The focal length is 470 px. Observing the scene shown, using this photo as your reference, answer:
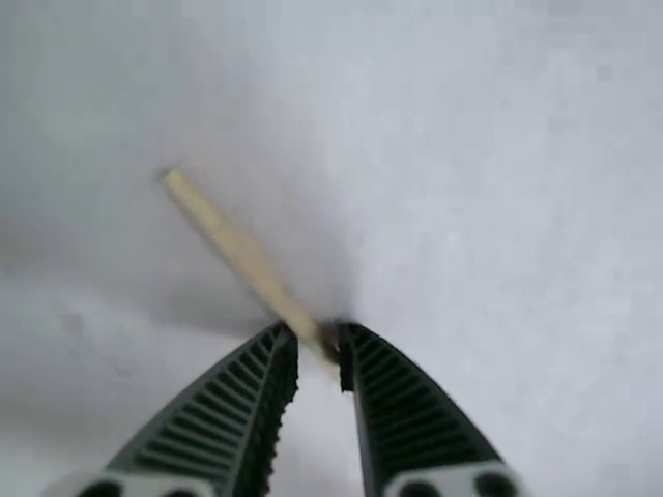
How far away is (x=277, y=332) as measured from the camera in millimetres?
125

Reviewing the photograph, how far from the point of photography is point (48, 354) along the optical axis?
0.422 ft

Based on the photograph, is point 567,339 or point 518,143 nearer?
point 518,143

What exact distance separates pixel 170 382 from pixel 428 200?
0.09m

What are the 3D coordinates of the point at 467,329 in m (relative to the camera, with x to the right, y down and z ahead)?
(0.038, 0.023, 0.131)

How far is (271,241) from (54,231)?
0.05 m

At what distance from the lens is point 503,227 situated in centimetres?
11.2

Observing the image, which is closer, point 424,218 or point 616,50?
point 616,50

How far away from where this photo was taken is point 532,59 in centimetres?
9.0

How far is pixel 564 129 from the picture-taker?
9.8cm

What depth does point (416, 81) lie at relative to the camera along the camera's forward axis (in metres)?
0.09

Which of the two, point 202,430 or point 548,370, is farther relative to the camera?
point 548,370

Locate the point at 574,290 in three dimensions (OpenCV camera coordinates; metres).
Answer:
(0.064, 0.011, 0.124)

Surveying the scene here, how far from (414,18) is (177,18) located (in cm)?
4.2

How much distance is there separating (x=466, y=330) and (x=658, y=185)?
0.06 metres

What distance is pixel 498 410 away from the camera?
0.15 meters

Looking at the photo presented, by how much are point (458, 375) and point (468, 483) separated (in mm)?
66

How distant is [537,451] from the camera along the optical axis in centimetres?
16.5

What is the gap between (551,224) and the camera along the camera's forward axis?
0.11 metres

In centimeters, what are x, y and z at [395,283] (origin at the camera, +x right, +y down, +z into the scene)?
(1.6, 0.9, 12.0)

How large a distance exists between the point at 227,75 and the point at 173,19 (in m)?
0.01

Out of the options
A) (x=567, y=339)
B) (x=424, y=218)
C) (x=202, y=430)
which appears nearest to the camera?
(x=202, y=430)

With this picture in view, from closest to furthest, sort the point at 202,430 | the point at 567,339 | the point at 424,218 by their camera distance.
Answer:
1. the point at 202,430
2. the point at 424,218
3. the point at 567,339
